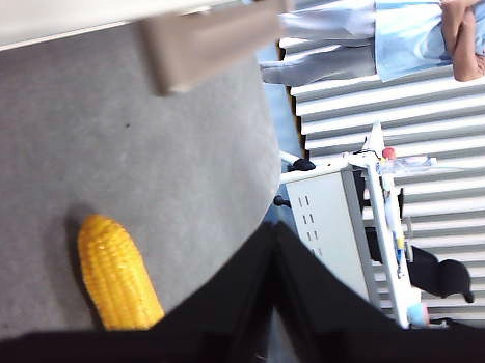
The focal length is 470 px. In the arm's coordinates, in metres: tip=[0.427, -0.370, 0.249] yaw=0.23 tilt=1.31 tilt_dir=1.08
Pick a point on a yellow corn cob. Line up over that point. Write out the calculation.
Yellow corn cob: at (115, 276)
Going straight down, the gripper lands: left of the image
Error right in the image ≈ 0.168 m
Error up in the image ≈ 0.037 m
Image right, in the arm's axes = (cos(yaw), sin(yaw)) = (cos(0.23), sin(0.23)) = (0.974, 0.228)
Image up, in the arm's axes = (-sin(yaw), cos(yaw)) = (-0.228, 0.974)
Move = error right × image right + error up × image up = 0.168 × (0.974, 0.228) + 0.037 × (-0.228, 0.974) = (0.155, 0.074) m
Target = tip + move = (0.427, -0.370) + (0.155, 0.074) = (0.582, -0.296) m
Distance to move = √(0.155² + 0.074²) = 0.172 m
Lined up to begin with (within 0.02 m)? 0.172 ≥ 0.02, so no
